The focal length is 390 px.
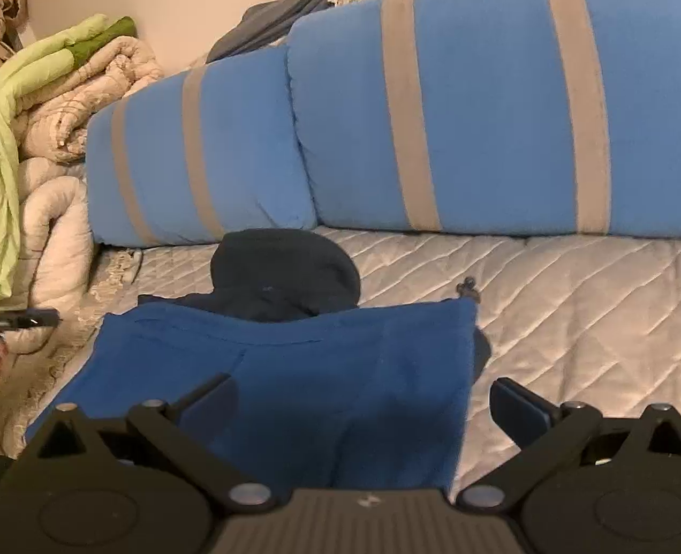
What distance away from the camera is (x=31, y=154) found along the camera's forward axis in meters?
0.741

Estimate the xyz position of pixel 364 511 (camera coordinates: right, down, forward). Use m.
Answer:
(0.003, 0.035, 0.054)

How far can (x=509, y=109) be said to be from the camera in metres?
0.391

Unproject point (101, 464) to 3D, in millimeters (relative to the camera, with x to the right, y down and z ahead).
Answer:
(-44, 34, 59)

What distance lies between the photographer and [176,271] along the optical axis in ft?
2.325

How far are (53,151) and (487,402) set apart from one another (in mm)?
998

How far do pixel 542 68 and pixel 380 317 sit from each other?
0.314 m

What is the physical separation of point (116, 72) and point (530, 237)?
1053 mm

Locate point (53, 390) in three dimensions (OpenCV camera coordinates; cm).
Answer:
(-51.9, 19.5, 57.3)

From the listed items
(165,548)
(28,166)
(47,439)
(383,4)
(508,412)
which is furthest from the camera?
(28,166)

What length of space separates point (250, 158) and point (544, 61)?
0.441 metres

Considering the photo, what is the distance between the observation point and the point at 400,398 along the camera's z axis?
0.907 feet

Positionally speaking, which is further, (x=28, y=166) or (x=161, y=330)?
(x=28, y=166)

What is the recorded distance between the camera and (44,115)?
730 millimetres

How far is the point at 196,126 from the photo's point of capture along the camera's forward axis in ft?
2.049

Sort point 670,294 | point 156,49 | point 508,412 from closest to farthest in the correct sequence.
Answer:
1. point 508,412
2. point 670,294
3. point 156,49

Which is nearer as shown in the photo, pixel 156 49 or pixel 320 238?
pixel 320 238

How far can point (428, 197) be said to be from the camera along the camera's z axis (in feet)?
1.615

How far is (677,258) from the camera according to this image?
1.104ft

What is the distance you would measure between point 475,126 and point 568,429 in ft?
1.364

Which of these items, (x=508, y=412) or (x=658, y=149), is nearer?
(x=508, y=412)

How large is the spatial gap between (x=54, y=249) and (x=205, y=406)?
880mm

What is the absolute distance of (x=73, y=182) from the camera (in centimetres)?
78.0
